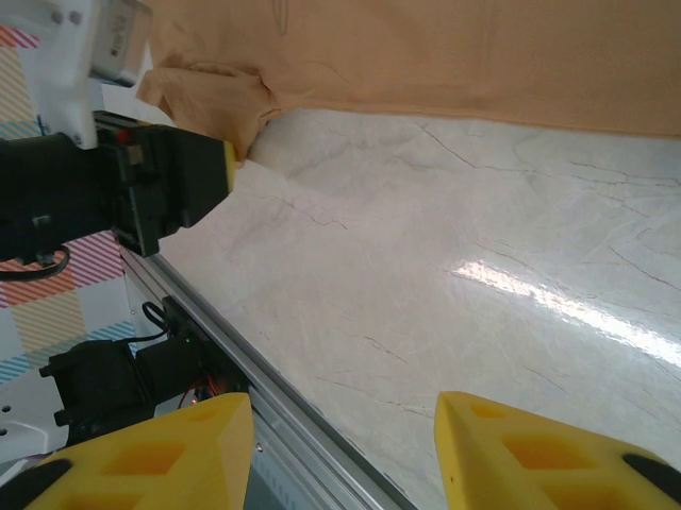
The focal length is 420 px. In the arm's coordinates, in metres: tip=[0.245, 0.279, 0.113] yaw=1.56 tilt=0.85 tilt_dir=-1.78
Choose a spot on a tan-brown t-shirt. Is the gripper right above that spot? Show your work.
Tan-brown t-shirt: pixel (578, 64)
Spot straight below the gripper: (543, 290)
Gap right in the image ≈ 0.002 m
Gap up in the image ≈ 0.078 m
Image right, in the arm's axes = (cos(yaw), sin(yaw)) = (cos(1.56), sin(1.56)) = (0.011, 1.000)
Image up, in the arm's axes = (-sin(yaw), cos(yaw)) = (-1.000, 0.011)
Move = gap right × image right + gap up × image up = 0.002 × (0.011, 1.000) + 0.078 × (-1.000, 0.011) = (-0.078, 0.003) m
Goal = tip + move = (0.245, 0.279) + (-0.078, 0.003) = (0.167, 0.282) m
Length of the move = √((-0.078)² + 0.003²) = 0.078 m
Lined up (within 0.02 m)? 0.078 ≥ 0.02, so no
